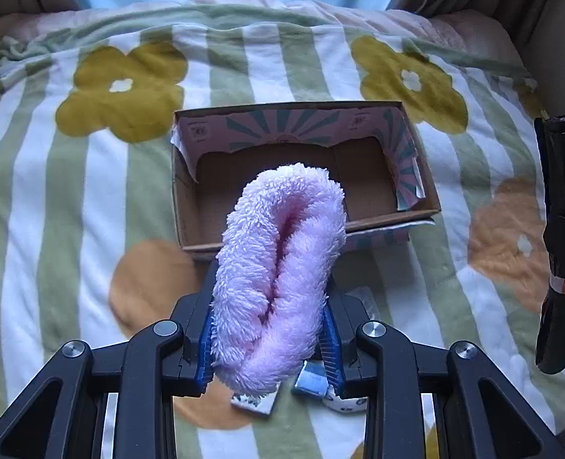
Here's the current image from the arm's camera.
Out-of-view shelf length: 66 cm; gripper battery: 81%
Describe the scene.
A black two-fingered gripper holds a fluffy, pale pink item in front of an open box. The box rests on a cloth with green and white stripes and large yellow and orange flowers. A few small items lie partly hidden near the gripper's fingers.
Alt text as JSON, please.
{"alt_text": "A black gripper holds a fluffy pale pink item above a striped, flowered cloth with an open box on it."}
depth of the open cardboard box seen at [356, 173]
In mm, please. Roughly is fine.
The camera is 430 mm from the open cardboard box seen at [356, 173].
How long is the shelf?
66 cm
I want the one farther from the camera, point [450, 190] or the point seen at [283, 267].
That would be point [450, 190].
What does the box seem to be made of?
It seems to be made of cardboard.
